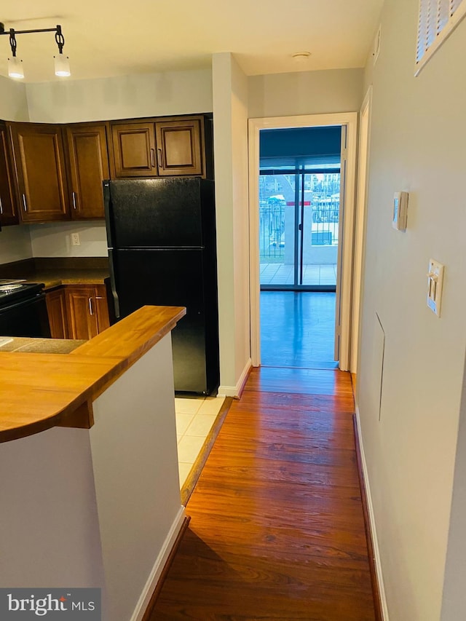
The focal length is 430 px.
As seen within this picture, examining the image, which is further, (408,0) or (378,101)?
(378,101)

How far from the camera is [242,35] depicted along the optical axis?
2.60m

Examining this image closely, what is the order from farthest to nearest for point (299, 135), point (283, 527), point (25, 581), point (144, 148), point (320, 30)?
point (299, 135) > point (144, 148) > point (320, 30) > point (283, 527) > point (25, 581)

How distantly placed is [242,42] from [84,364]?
7.87ft

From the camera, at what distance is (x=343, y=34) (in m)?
2.62

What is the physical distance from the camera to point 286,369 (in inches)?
156

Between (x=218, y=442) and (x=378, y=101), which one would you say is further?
(x=218, y=442)

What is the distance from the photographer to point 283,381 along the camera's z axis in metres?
3.69

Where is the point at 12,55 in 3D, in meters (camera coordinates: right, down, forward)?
(-1.22, -1.42, 2.39)

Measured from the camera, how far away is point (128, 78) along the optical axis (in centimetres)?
346

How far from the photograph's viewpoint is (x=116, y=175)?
353cm

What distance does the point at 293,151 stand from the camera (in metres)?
7.07

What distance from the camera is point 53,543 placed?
4.08 ft

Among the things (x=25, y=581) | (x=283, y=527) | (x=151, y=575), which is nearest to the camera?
(x=25, y=581)

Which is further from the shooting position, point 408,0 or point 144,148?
point 144,148

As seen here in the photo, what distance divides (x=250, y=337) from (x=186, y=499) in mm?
1931

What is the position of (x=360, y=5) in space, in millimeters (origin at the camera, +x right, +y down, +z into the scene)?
(660, -1575, 2223)

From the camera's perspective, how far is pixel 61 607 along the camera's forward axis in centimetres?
131

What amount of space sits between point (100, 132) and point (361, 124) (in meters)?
2.07

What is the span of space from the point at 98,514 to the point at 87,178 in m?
3.03

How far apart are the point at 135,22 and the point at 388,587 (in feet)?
9.62

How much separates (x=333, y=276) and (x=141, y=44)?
5.64 m

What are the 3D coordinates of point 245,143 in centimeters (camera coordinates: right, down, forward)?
(10, -136, 350)
